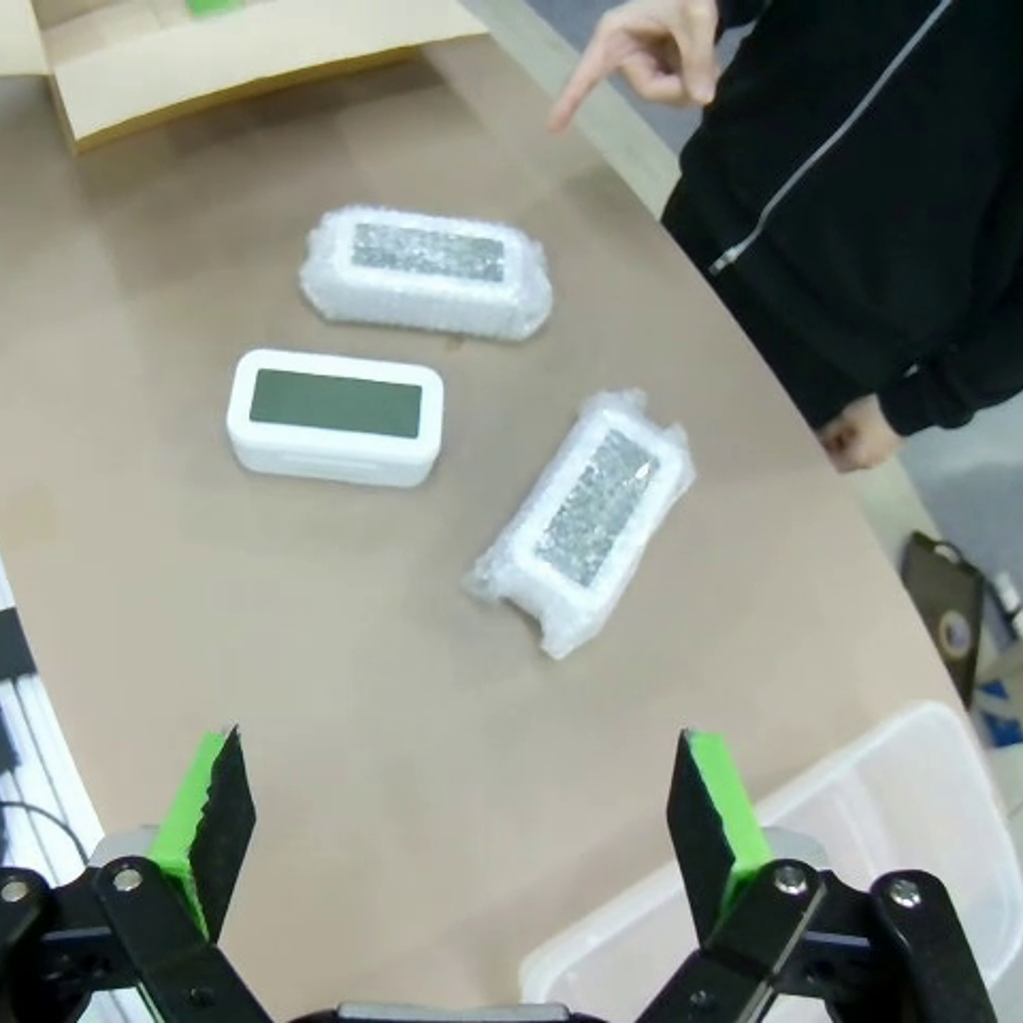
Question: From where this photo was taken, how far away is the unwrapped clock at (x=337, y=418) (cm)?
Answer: 48.2 cm.

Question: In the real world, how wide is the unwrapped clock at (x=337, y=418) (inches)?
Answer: 3.1 in.

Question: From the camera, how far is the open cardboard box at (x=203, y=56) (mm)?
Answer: 505 mm.

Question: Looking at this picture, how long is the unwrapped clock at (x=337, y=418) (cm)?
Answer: 13.7 cm.

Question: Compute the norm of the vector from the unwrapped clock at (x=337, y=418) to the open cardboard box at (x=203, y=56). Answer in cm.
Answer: 31.8 cm.

